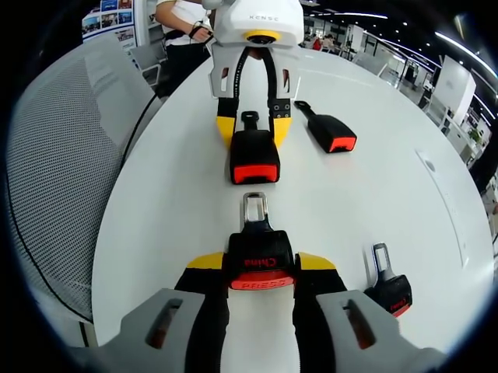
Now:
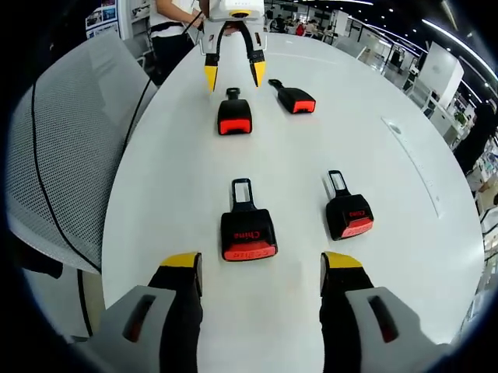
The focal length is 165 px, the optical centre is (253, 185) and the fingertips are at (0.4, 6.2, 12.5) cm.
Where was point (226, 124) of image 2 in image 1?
[243, 171]
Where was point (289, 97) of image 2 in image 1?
[325, 132]
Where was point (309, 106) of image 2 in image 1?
[348, 144]
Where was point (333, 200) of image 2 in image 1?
[375, 287]
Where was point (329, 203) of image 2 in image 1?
[369, 290]
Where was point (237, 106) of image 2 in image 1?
[258, 142]
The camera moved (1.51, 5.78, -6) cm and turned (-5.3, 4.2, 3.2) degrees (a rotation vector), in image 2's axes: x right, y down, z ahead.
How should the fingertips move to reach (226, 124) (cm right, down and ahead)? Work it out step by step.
Same point in image 1: (243, 171)
Lens distortion: too large to triangulate
Depth ~ 22.0 cm
Right of the camera ~ -3.9 cm
Down from the camera ~ -8.5 cm
From the fingertips = (right, down, depth) - fingertips = (-3.9, -8.5, 22.0) - (0.4, 6.2, 12.5) = (-4.3, -14.7, 9.5) cm
Between the fingers? no
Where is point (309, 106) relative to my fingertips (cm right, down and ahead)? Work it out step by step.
Same point in image 1: (348, 144)
Lens distortion: too large to triangulate
Depth ~ 26.3 cm
Right of the camera ~ 10.0 cm
Down from the camera ~ -14.2 cm
From the fingertips = (right, down, depth) - fingertips = (10.0, -14.2, 26.3) - (0.4, 6.2, 12.5) = (9.6, -20.4, 13.8) cm
Between the fingers? no
